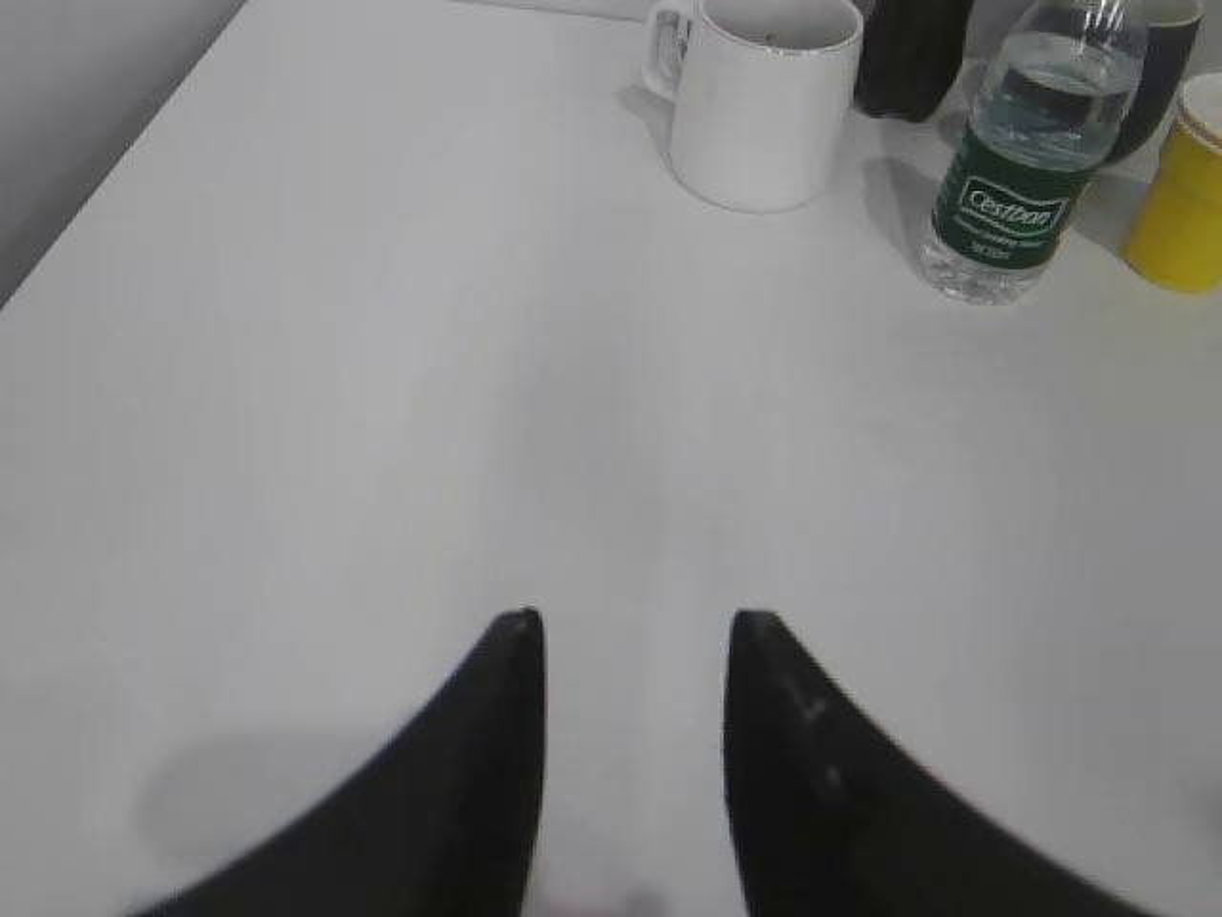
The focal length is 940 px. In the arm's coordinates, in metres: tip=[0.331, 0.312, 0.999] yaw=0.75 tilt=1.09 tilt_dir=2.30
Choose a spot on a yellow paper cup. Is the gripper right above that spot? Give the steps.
Yellow paper cup: pixel (1173, 247)
Spot straight below the gripper: below the picture
Error right in the picture ~ 0.274 m
Error up in the picture ~ 0.313 m
Picture right, in the arm's axes = (cos(yaw), sin(yaw)) = (cos(0.75), sin(0.75)) = (0.732, 0.682)
Picture up, in the arm's axes = (-sin(yaw), cos(yaw)) = (-0.682, 0.732)
Move = error right * picture right + error up * picture up = 0.274 * (0.732, 0.682) + 0.313 * (-0.682, 0.732) = (-0.013, 0.416) m
New position = tip + move = (0.331, 0.312) + (-0.013, 0.416) = (0.318, 0.728) m
Length of the move = sqrt((-0.013)**2 + 0.416**2) = 0.416 m
Lined up (within 0.02 m)? 0.416 >= 0.02, so no
